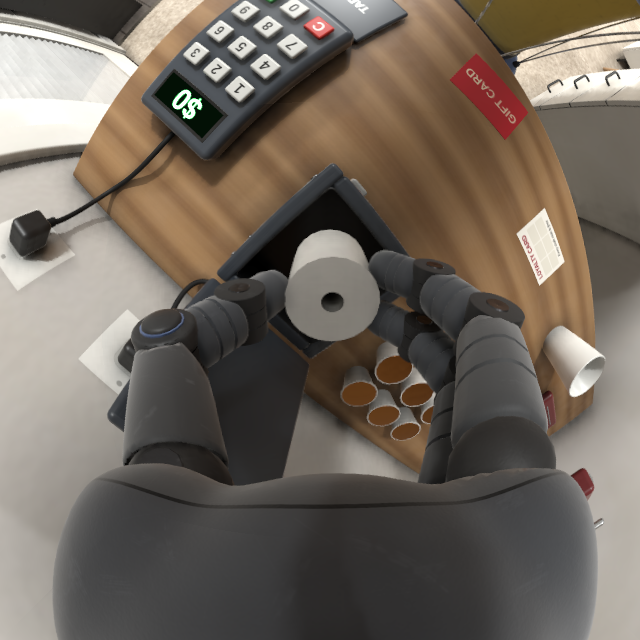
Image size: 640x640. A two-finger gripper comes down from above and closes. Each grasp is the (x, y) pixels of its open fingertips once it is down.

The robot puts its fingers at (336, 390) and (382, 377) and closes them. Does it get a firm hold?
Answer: Yes

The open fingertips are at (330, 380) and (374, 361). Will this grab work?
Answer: No

